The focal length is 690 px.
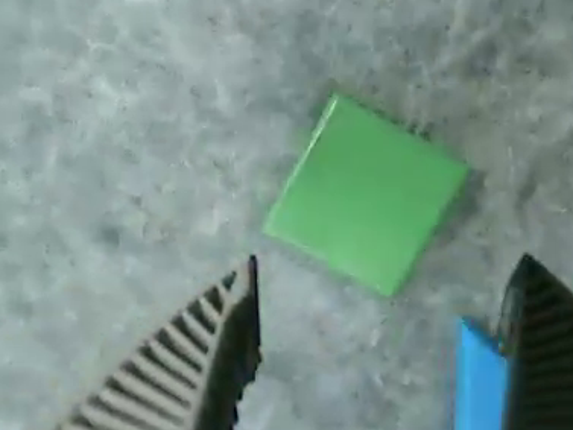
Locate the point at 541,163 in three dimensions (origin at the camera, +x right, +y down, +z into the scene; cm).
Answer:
(5.4, -1.1, 14.5)

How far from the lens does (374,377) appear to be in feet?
0.523

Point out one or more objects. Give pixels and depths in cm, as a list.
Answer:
- green square (367, 193): 14.0 cm

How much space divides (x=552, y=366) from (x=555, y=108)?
0.214 feet

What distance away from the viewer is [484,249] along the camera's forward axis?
150 millimetres

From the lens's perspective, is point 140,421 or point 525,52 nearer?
point 140,421

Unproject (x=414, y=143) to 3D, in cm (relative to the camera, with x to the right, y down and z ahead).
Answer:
(2.6, -1.4, 13.7)

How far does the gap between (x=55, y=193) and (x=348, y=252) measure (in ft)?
0.211

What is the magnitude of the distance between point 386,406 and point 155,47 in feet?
0.313

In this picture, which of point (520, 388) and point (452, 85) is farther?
point (452, 85)

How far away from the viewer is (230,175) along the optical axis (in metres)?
0.148

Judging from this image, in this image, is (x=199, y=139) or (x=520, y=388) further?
(x=199, y=139)

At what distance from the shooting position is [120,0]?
13.9cm

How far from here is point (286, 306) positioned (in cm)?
15.5

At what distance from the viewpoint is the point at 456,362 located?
15.7 centimetres

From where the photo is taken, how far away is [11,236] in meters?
0.155

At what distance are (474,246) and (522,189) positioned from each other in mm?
16

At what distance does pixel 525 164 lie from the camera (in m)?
0.145
